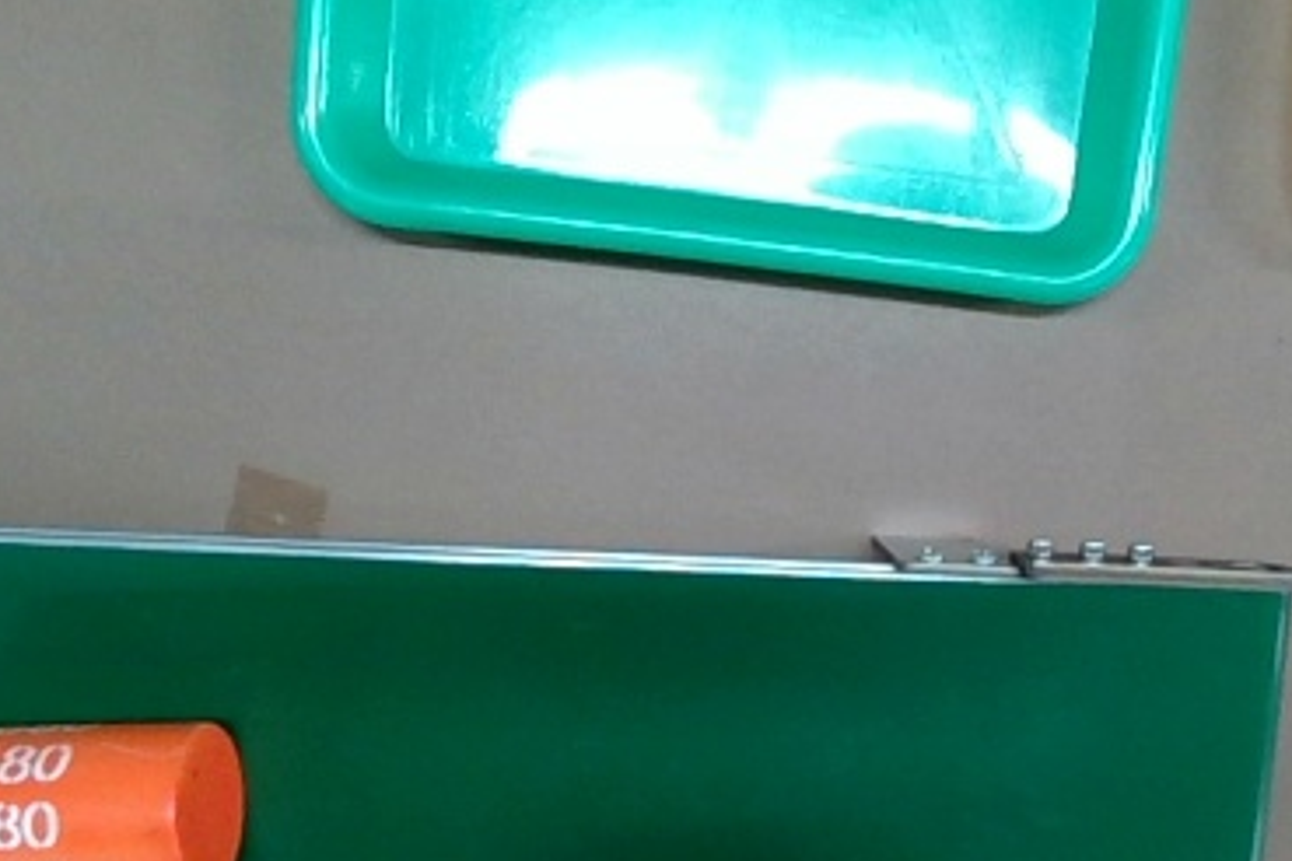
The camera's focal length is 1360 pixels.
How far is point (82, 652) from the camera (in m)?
0.365
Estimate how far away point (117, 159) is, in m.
0.411
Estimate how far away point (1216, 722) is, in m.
0.384
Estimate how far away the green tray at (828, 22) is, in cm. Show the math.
True size ≈ 25.3 cm
Opposite edges: (299, 36), (1178, 36)
Size in the image = 1178 − 299 = 879 px
Depth = focal length × true size / size in the image = 1360 × 25.3 / 879 = 39.1 cm
